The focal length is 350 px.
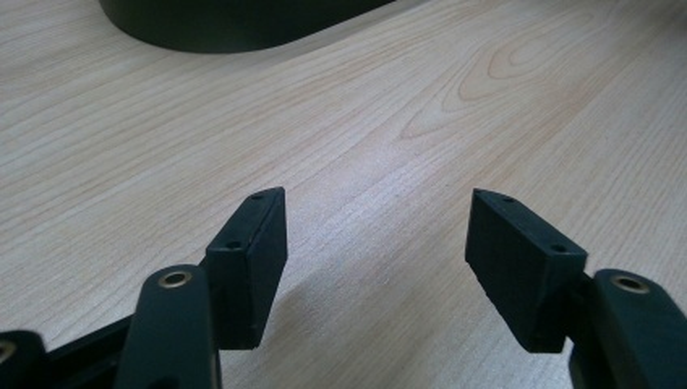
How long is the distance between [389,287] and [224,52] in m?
0.153

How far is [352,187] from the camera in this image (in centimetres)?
14.4

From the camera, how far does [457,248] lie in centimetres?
13.0

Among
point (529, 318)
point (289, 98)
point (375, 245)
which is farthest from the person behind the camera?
point (289, 98)

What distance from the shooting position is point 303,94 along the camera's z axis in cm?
17.6

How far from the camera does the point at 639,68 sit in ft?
0.691

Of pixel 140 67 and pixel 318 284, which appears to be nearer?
pixel 318 284

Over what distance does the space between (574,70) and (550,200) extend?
0.107 meters

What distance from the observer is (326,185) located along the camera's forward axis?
0.143 meters

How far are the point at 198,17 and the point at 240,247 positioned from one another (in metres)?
0.155

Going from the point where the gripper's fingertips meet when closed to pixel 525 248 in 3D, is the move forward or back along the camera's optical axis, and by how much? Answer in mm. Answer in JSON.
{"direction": "back", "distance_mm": 41}

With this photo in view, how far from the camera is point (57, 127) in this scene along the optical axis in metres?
0.152

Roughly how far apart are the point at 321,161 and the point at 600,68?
0.182 m

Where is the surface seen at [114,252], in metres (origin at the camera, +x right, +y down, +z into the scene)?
(-0.079, 0.020, 0.120)

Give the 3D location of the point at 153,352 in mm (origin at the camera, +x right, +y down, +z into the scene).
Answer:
(-27, 22, 49)

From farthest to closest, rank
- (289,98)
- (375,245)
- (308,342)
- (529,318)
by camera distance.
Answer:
1. (289,98)
2. (375,245)
3. (308,342)
4. (529,318)

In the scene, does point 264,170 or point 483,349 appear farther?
point 264,170

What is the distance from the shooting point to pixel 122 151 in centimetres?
14.6

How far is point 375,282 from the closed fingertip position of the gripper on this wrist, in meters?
0.024

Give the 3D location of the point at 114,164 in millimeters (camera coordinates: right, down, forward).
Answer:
(-93, -12, 142)

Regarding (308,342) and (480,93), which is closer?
(308,342)

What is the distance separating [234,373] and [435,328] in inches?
2.47

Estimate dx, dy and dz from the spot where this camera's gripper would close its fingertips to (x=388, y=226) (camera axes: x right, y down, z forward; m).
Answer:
(0.007, 0.004, 0.020)

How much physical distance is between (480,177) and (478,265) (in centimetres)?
6.8

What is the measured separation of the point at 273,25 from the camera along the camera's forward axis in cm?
18.9

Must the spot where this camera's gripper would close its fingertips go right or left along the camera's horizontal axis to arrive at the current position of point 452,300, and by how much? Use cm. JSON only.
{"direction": "right", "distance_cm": 2.7}

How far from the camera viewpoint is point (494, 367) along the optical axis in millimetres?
107
